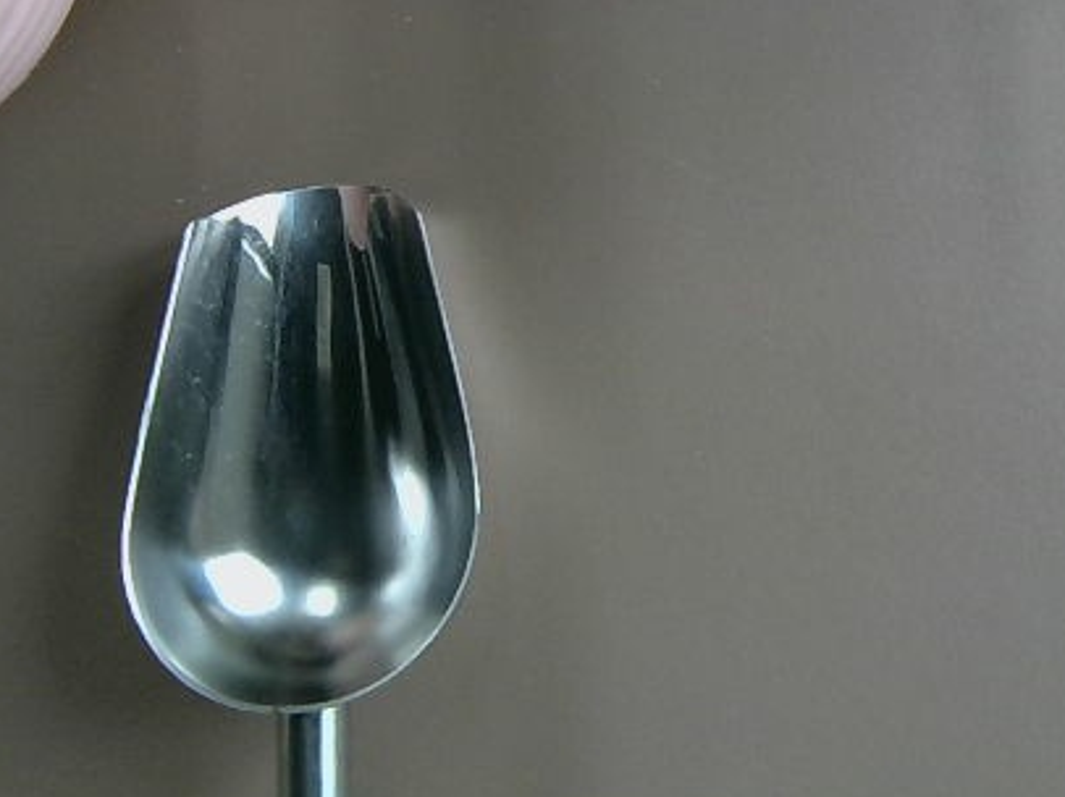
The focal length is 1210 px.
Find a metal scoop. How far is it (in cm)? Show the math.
Location: (302, 504)
Edge pixels: (128, 492), (471, 555)
Apparent size = sqrt((471 - 128)^2 + (555 - 492)^2) = 349 px
Actual size ≈ 9.7 cm
Distance = focal length * actual size / apparent size = 1210 * 9.7 / 349 = 33.6 cm
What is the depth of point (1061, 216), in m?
0.36
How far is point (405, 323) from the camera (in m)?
0.35
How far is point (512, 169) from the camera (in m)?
0.37
